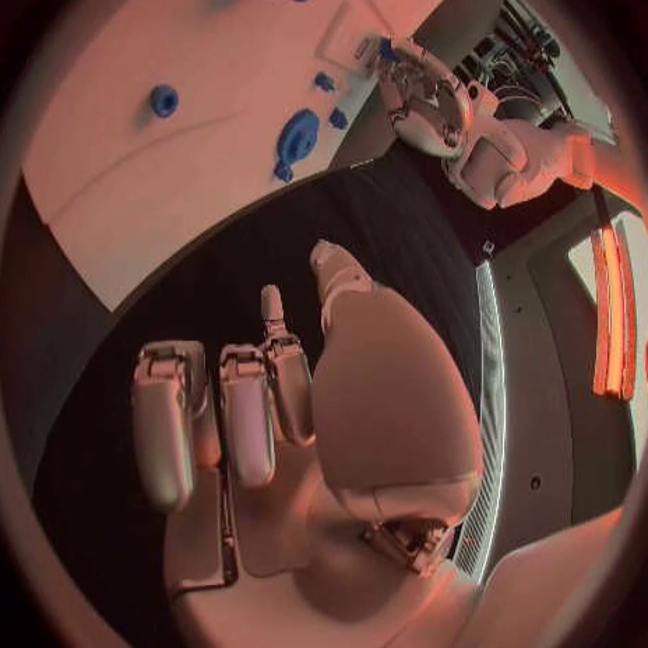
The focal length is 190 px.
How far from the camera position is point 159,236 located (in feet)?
0.415

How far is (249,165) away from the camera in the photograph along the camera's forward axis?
6.65 inches

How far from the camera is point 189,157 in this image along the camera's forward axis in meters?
0.100

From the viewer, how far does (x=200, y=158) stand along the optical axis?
111 mm

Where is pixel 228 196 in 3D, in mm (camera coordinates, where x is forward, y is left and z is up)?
(178, 107, 116)

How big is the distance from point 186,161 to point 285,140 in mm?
113

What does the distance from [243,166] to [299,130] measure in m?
0.071

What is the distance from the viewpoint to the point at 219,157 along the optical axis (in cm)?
12.7

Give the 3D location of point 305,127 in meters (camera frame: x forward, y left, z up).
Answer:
(0.170, 0.021, 0.179)

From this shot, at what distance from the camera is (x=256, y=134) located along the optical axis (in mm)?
141

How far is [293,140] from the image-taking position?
0.580ft

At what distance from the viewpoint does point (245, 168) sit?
0.167 m

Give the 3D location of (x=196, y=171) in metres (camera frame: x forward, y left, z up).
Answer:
(0.116, 0.106, 0.103)

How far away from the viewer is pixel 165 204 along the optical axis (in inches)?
4.35
